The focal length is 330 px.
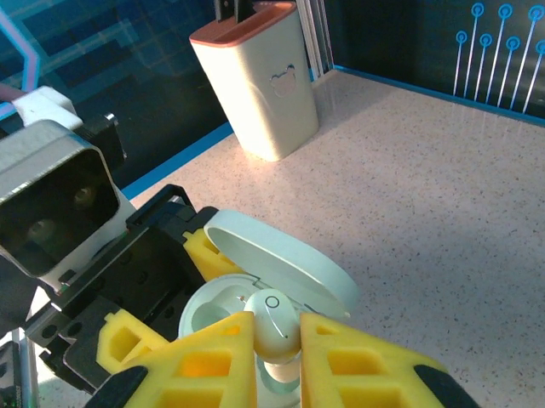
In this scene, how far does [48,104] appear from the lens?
13.1 cm

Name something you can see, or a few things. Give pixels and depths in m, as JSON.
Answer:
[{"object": "pale earbud", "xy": [271, 316], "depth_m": 0.092}]

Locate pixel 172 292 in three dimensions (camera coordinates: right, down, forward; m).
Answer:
(-0.055, 0.047, 0.181)

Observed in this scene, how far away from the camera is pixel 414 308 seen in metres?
0.33

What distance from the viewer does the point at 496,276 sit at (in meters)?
0.33

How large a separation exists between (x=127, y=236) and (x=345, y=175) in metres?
0.38

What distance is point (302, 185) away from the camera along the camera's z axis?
50.2 cm

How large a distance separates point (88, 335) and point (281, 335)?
0.269ft

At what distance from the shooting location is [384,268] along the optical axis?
372mm

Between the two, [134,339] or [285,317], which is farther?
[134,339]

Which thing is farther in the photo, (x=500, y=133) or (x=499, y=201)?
(x=500, y=133)

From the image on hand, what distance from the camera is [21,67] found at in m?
0.49

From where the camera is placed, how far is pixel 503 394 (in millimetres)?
265

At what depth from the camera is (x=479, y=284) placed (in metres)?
0.33

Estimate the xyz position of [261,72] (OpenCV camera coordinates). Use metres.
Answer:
(-0.016, -0.186, 0.457)

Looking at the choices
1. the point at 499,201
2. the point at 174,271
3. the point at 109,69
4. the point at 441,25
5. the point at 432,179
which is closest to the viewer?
the point at 174,271

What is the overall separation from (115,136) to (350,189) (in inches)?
14.78

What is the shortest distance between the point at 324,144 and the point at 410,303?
11.93 inches
